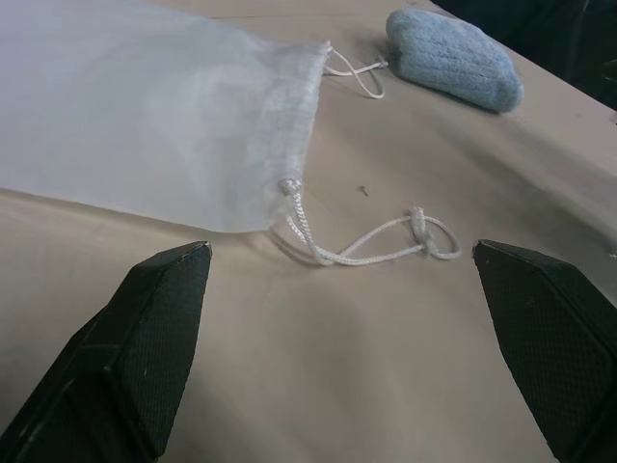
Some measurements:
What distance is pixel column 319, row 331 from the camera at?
0.142 m
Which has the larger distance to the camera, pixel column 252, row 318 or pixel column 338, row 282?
Pixel column 338, row 282
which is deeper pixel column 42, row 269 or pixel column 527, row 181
Pixel column 527, row 181
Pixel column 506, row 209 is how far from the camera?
0.260 m
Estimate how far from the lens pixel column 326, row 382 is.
0.129 m
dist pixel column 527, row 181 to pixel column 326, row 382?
0.262 m
